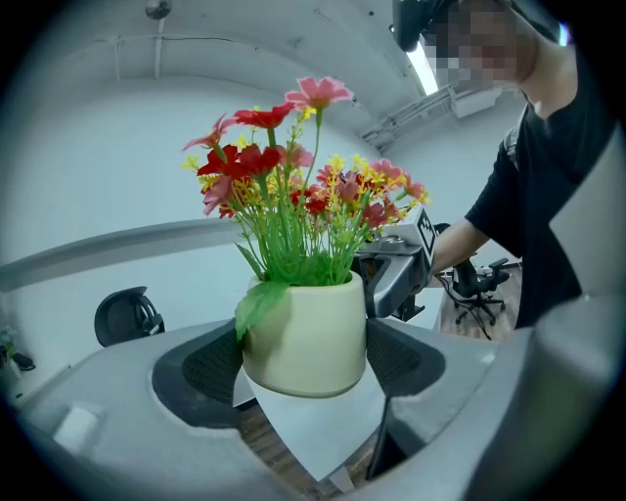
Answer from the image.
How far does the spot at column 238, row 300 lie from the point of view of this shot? That's 0.940 meters.
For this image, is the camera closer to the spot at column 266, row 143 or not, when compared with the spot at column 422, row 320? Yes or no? No.
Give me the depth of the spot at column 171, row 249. 0.733 meters, roughly.
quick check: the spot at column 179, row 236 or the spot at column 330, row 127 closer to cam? That would be the spot at column 179, row 236.
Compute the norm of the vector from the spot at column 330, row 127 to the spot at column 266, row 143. Estimated: 1.278 meters.
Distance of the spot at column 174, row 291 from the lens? It's roughly 0.705 meters from the lens.
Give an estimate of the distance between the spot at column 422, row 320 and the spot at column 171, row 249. Estimated: 1.395 meters.
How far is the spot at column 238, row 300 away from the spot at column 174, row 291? It's about 0.422 meters.
